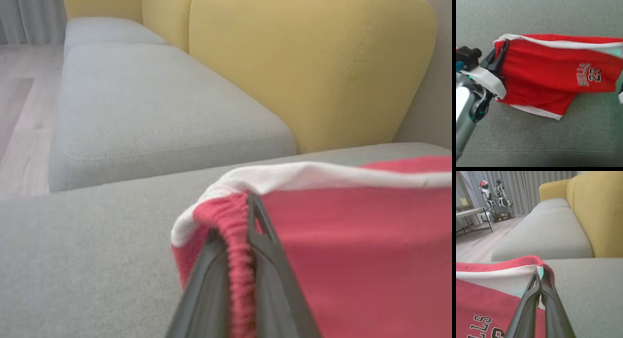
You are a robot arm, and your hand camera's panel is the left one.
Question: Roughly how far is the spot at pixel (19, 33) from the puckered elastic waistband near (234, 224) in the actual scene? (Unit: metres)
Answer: 3.840 metres

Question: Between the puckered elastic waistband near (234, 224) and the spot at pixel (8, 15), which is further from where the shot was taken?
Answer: the spot at pixel (8, 15)

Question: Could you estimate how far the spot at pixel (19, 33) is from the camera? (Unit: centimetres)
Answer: 286.0 centimetres

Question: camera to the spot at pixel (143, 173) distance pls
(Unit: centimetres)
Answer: 52.4 centimetres

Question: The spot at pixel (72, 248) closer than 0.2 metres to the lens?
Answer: no

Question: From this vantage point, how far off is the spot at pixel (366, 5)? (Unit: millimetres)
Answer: 547 millimetres

